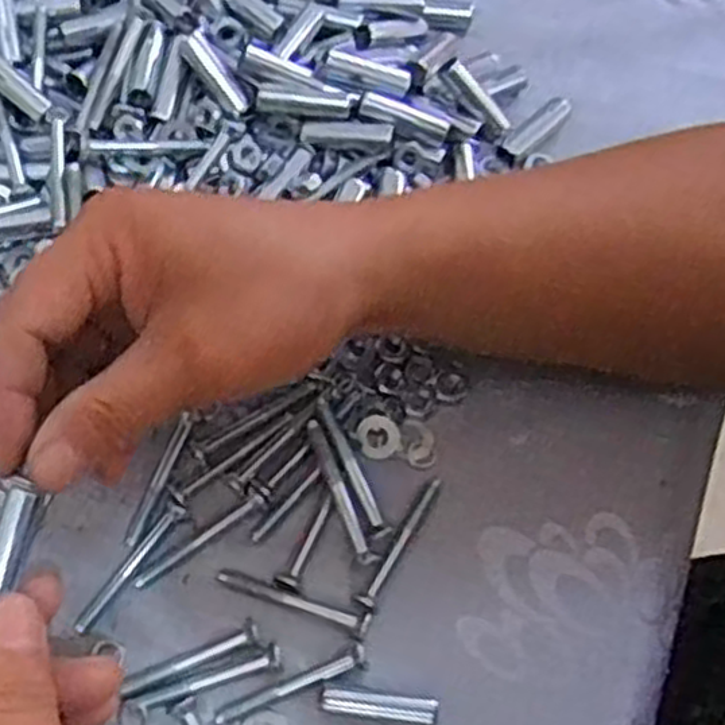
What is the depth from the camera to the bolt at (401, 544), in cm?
34.3
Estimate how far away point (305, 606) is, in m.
0.335
